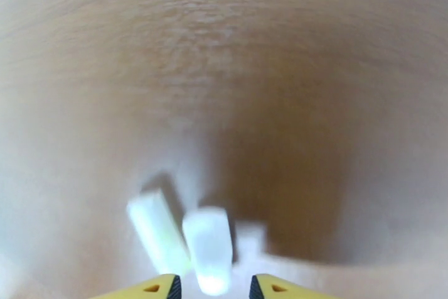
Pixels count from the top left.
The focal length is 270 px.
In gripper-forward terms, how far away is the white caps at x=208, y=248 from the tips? 13 mm
